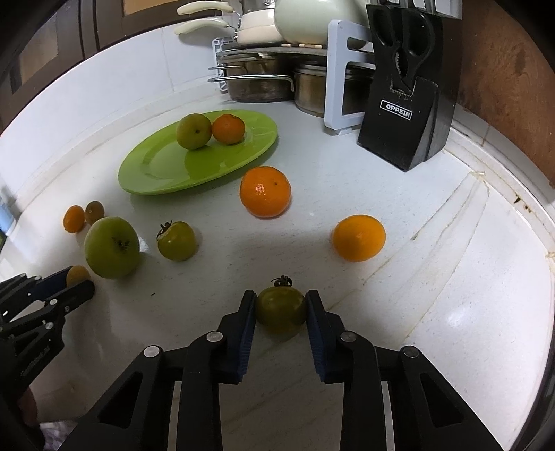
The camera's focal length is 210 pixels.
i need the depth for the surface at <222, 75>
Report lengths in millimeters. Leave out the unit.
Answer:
419
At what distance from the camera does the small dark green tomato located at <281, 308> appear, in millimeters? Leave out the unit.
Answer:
101
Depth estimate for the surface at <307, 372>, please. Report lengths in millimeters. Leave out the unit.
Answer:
103
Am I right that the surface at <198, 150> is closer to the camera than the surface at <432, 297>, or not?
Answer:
No
